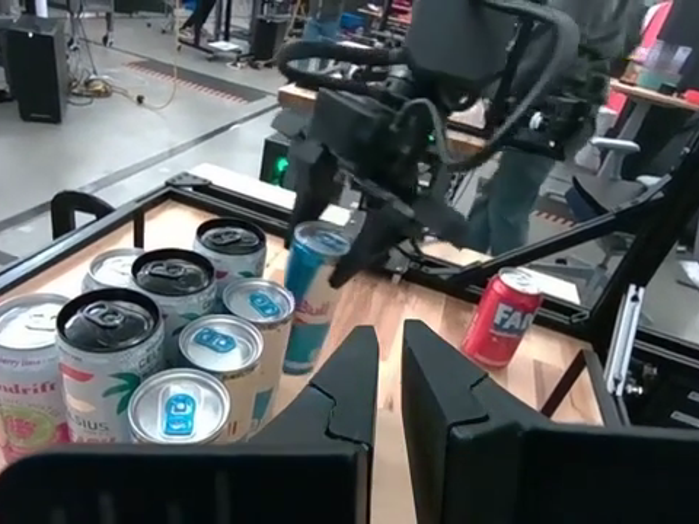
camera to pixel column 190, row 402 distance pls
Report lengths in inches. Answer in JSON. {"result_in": 9.9}
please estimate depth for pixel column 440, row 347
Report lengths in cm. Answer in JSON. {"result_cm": 9.1}
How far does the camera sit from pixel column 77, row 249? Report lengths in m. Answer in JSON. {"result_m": 0.626}
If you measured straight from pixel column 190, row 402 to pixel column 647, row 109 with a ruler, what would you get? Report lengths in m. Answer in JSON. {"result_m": 4.070}
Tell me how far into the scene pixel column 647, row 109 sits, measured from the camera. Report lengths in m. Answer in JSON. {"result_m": 3.450}
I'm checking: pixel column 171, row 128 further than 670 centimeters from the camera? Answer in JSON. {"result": false}
